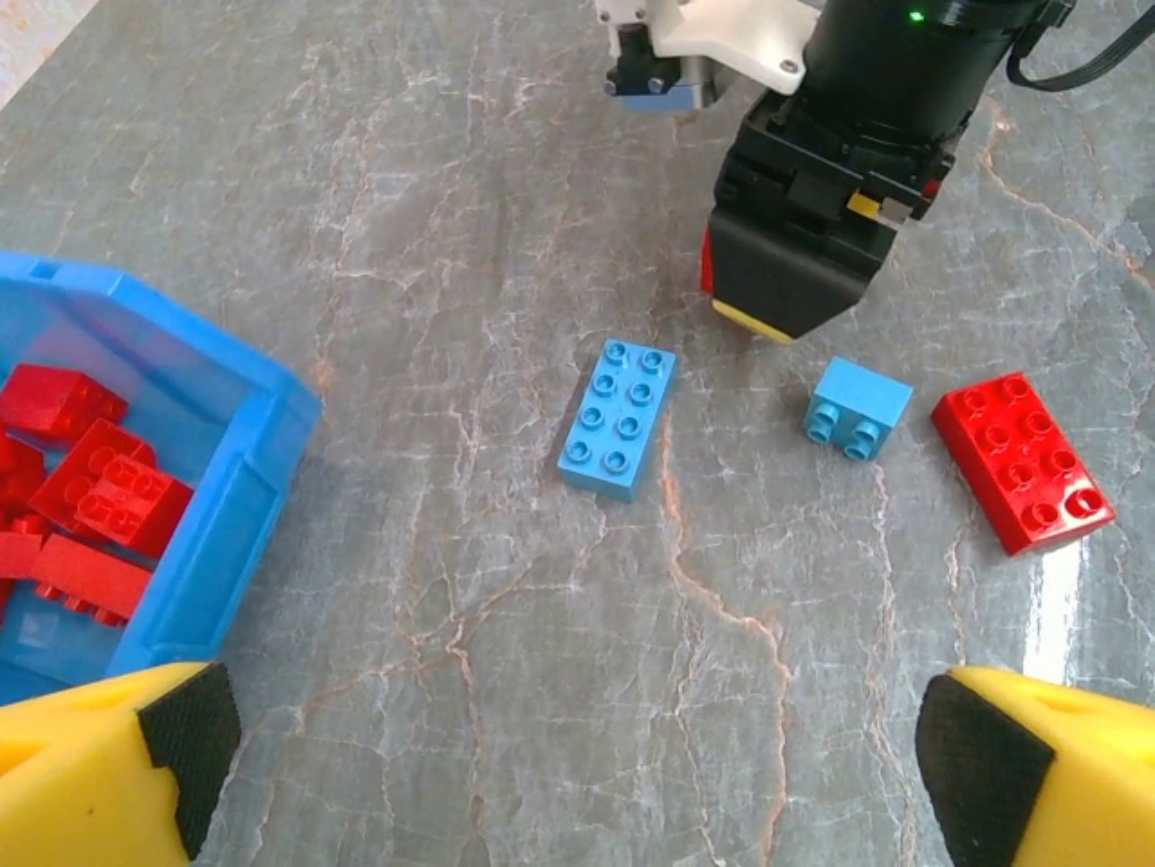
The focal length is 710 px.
Input: How broad is the long blue brick seen at column 618, row 421?
1) 3 centimetres 2) 2 centimetres
Output: 1
Input: Tell me if the small blue brick seen at column 856, row 410 would slide into a 6 centimetres opening without touching the sides.
1) Yes 2) No
Output: 1
Input: Okay, and how long is the long blue brick seen at column 618, row 421?
1) 7 centimetres 2) 3 centimetres
Output: 1
Input: How long is the loose red brick seen at column 1022, row 463 physically?
1) 2 centimetres 2) 11 centimetres 3) 4 centimetres 4) 6 centimetres
Output: 4
